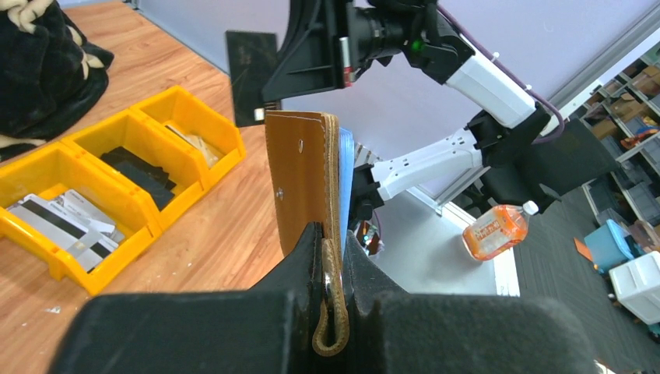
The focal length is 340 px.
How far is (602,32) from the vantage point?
65.3 cm

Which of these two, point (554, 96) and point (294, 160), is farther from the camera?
point (554, 96)

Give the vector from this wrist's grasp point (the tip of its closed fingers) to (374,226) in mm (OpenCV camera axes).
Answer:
(89, 64, 623)

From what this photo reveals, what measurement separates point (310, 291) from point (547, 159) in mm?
2769

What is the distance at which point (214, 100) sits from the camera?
78.0 centimetres

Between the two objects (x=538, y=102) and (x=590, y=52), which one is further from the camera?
(x=590, y=52)

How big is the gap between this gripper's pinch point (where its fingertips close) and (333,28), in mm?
255

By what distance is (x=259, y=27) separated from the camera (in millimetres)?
850

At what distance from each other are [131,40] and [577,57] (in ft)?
3.19

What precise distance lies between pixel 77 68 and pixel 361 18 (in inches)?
18.98

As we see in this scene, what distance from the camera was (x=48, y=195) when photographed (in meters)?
0.47

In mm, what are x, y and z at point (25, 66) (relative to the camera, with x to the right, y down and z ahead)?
(-406, -162, 435)

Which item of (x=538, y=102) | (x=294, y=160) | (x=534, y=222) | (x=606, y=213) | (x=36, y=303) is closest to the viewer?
(x=294, y=160)

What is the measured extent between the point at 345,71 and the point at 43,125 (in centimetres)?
48.3

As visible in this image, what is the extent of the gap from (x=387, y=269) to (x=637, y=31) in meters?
0.66

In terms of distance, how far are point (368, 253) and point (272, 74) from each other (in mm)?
493

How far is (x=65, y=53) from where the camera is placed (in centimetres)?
50.5

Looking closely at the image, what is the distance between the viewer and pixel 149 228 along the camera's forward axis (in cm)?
47.7

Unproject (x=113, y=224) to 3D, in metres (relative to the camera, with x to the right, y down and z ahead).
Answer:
(-0.327, 0.050, 0.488)

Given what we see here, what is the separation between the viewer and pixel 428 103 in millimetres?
843

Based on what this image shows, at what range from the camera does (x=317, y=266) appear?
0.320 feet

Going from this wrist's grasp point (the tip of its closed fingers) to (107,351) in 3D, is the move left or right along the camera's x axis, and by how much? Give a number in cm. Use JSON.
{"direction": "left", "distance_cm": 2.0}

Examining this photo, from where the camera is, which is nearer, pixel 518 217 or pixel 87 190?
pixel 87 190

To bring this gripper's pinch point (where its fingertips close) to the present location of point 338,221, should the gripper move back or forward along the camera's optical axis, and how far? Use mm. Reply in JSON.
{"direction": "back", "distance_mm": 33}

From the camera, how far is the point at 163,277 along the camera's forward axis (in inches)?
19.27

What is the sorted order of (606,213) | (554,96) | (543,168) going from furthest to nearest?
(606,213) > (543,168) > (554,96)

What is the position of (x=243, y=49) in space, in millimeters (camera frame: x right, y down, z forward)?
(-84, -129, 306)
